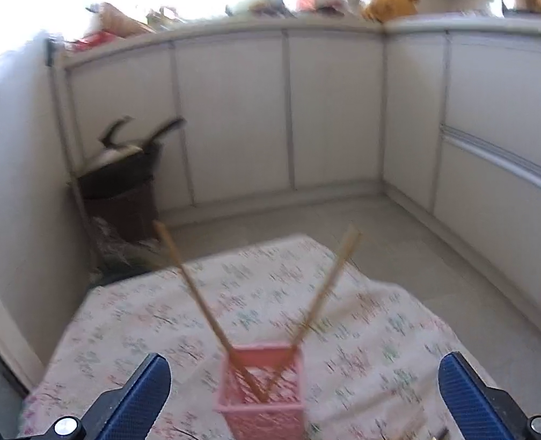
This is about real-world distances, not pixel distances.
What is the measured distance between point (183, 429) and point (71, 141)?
1.09 metres

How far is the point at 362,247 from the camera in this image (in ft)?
3.59

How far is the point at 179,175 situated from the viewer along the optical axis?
48.73 inches

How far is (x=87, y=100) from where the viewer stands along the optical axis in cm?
101.9

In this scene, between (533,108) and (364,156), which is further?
(364,156)

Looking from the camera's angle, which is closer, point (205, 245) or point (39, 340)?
point (39, 340)

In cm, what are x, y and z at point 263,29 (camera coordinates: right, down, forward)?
(-4.1, -69.0, 105.3)

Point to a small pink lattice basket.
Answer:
(262, 405)

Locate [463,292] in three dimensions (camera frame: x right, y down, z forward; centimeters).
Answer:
(56.3, 20.0, 83.1)

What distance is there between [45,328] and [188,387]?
1.753 feet

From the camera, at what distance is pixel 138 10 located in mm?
1373

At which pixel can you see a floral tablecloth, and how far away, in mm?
(177,339), 431 mm

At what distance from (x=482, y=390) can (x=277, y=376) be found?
0.24 meters

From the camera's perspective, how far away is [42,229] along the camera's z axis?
741 millimetres

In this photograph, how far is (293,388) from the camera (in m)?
0.28

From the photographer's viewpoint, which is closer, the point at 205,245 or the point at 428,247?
the point at 428,247

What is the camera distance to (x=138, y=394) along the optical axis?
0.269 feet

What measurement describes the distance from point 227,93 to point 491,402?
120.6cm

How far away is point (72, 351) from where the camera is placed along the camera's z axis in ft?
1.38
